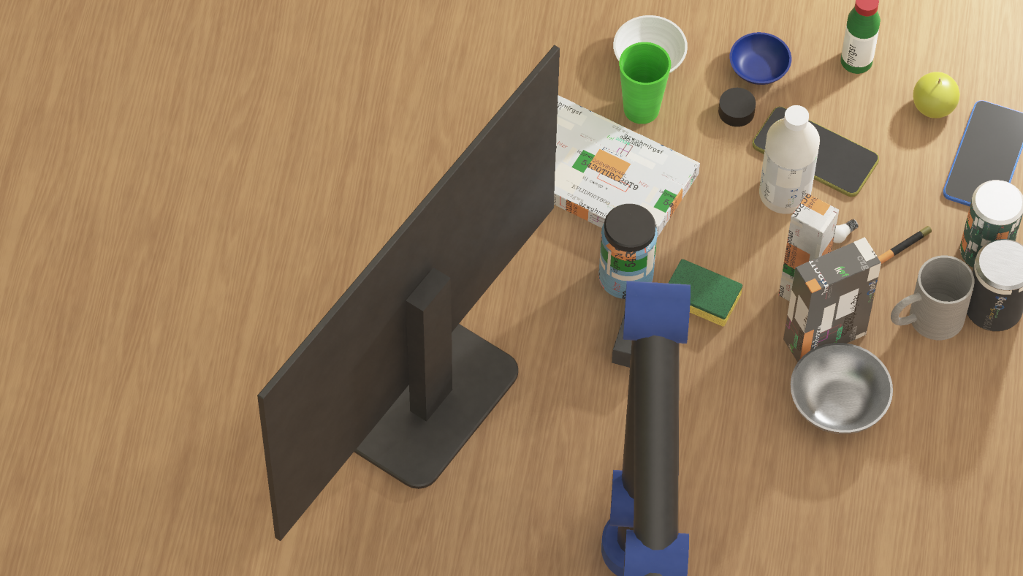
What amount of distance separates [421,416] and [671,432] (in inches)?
18.49

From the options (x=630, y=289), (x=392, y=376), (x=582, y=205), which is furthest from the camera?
(x=582, y=205)

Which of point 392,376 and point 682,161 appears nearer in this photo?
point 392,376

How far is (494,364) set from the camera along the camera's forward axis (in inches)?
155.11

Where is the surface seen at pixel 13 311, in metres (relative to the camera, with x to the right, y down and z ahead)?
(-0.627, 0.029, 3.984)

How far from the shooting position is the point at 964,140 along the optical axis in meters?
4.118

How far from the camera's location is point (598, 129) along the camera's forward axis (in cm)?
409.9

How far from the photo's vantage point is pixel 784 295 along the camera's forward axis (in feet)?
13.114

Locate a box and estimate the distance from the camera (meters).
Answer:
(807,237), 3.858 meters

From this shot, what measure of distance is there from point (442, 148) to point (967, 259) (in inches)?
27.23

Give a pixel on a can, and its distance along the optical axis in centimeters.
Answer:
[991,217], 392.4 centimeters

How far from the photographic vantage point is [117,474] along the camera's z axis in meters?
3.868

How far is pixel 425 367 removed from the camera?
12.409 ft

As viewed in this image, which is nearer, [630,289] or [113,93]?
[630,289]

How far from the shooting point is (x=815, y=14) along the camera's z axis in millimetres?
4229

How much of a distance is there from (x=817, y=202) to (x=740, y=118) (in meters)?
0.301

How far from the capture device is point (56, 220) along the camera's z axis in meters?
4.053

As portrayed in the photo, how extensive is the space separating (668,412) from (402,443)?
0.481 metres

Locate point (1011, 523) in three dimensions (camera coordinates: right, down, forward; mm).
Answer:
(608, 286, 3845)
